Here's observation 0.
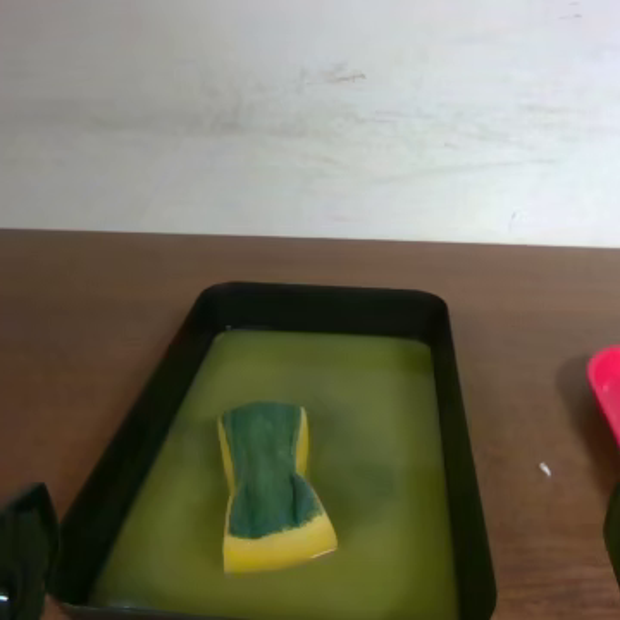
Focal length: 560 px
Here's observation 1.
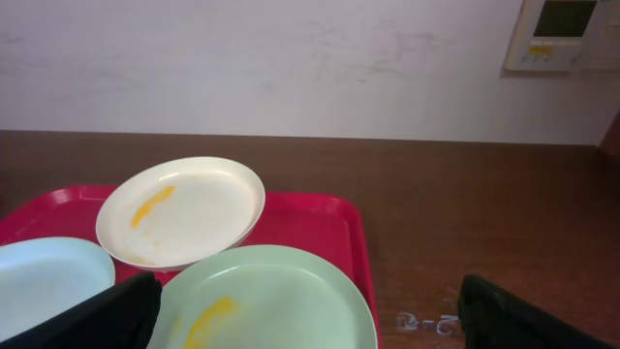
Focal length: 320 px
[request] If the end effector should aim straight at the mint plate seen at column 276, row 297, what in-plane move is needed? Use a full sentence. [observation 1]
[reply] Before approaching the mint plate seen at column 276, row 297, the arm must first move 1.1 inches left and 6.0 inches down.
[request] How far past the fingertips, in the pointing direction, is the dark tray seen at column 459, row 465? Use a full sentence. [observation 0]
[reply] The fingertips would draw even with the dark tray seen at column 459, row 465 after a forward move of 6.5 inches.
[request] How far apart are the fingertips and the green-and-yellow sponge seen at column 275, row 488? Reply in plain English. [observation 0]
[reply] Straight-line range from the fingertips to the green-and-yellow sponge seen at column 275, row 488: 7.8 inches.
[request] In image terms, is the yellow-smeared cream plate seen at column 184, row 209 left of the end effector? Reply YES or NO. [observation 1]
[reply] YES
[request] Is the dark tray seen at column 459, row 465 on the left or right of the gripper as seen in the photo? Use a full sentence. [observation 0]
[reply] Aligning the TCP with the dark tray seen at column 459, row 465 requires a shift to the right.
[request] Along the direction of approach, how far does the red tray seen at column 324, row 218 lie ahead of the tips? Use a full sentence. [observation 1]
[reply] The red tray seen at column 324, row 218 lies ahead of the gripper tips, along the gripper axis, by 10.5 inches.
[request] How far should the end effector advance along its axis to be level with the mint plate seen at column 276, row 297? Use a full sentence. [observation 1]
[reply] In the gripper's forward direction, the gap from the tips to the mint plate seen at column 276, row 297 measures 5.6 inches.
